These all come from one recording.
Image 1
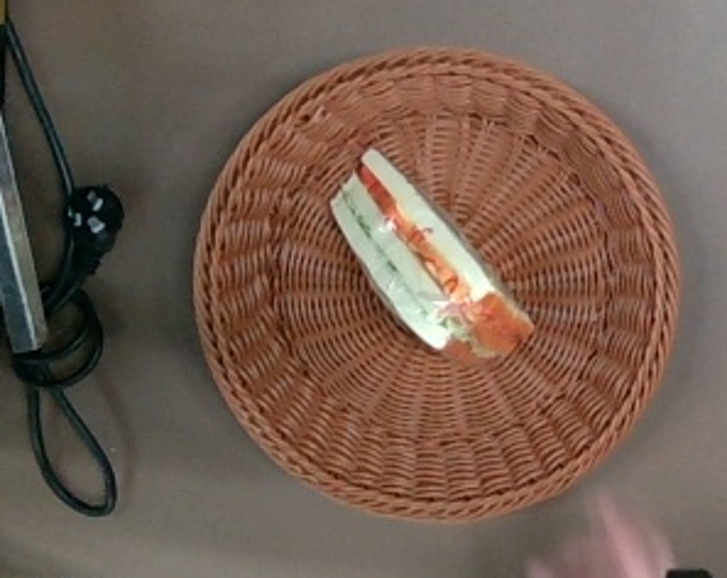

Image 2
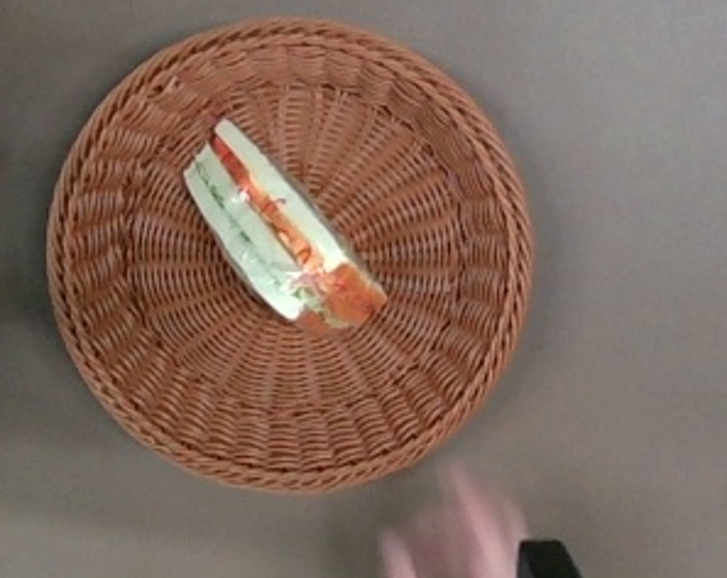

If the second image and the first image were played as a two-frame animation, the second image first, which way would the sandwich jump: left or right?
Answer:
right
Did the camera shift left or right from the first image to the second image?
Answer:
right
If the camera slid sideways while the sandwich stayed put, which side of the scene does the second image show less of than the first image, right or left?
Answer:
left
